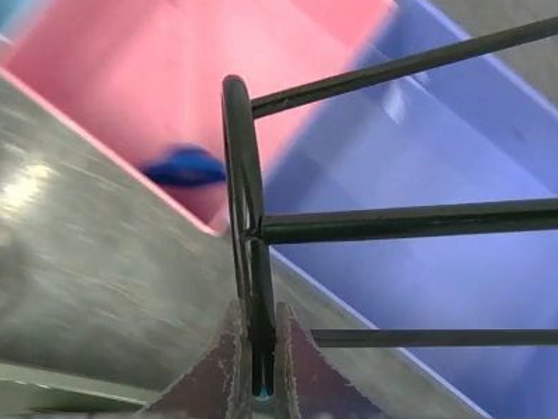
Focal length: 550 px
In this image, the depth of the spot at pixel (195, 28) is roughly 37.3 cm.
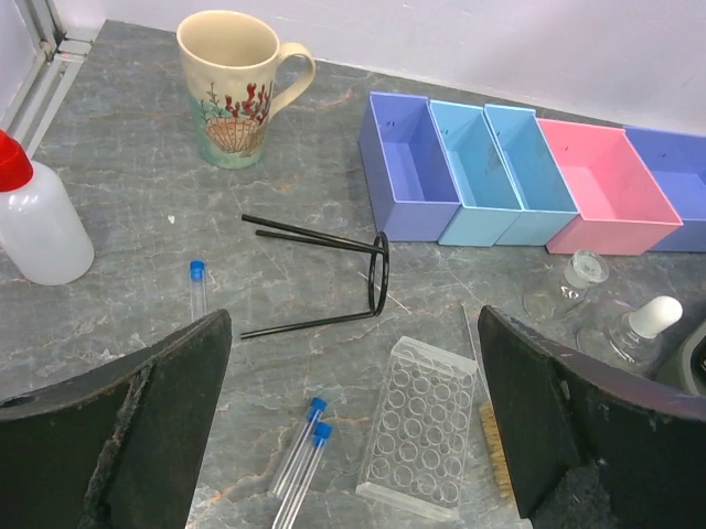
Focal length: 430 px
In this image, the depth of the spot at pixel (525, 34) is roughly 63.9 cm.
